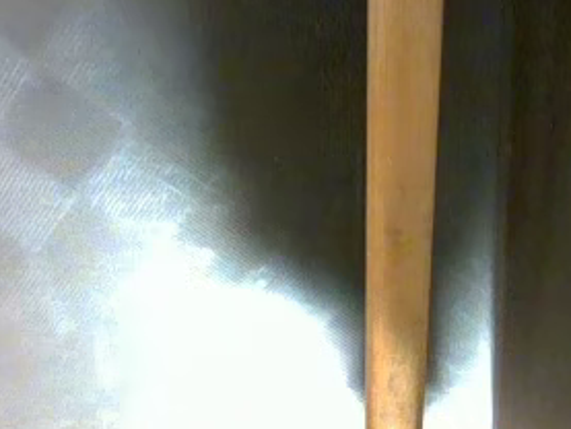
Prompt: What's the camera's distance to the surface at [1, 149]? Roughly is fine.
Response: 10 centimeters

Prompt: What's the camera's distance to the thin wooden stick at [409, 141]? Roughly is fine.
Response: 8 centimeters

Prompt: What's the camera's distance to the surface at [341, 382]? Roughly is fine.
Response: 10 centimeters

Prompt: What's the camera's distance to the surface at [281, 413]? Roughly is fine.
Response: 11 centimeters

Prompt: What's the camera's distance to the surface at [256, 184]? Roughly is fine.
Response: 9 centimeters

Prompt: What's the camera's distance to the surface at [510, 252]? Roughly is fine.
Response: 9 centimeters

